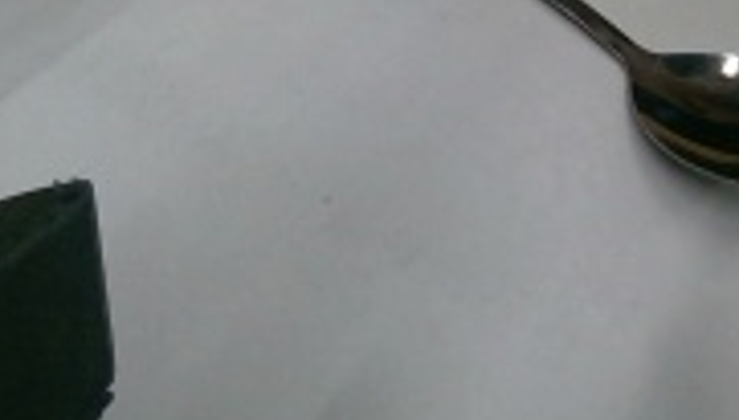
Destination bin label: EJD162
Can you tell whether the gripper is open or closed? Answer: No, only one dark piece shows at the left edge, so it isn't clear whether the gripper is open or closed.
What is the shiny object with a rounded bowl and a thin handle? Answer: A metal spoon
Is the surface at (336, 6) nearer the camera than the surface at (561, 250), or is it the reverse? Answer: The surface at (561, 250)
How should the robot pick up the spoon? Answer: Grip it gently by its thin handle and lift it slowly so that the smooth surface doesn't slip.
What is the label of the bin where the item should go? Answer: EJD162
